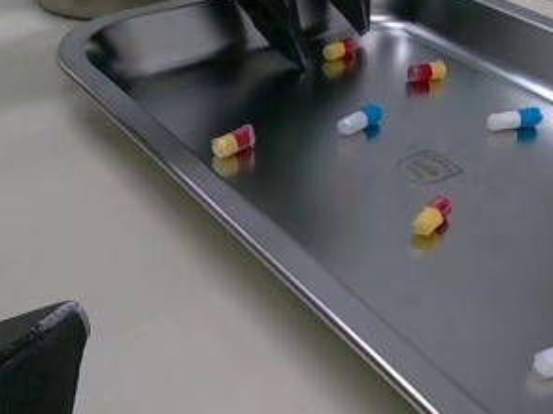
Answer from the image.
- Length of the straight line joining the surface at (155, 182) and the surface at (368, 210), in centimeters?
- Approx. 8.3 cm.
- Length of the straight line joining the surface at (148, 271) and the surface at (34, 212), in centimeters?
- Approx. 5.8 cm.
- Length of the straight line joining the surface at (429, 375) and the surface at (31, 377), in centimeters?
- Approx. 11.2 cm.
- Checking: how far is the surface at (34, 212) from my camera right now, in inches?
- Approx. 10.6 in.
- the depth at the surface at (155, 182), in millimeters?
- Approx. 287 mm.
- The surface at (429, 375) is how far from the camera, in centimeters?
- Approx. 17.0 cm.
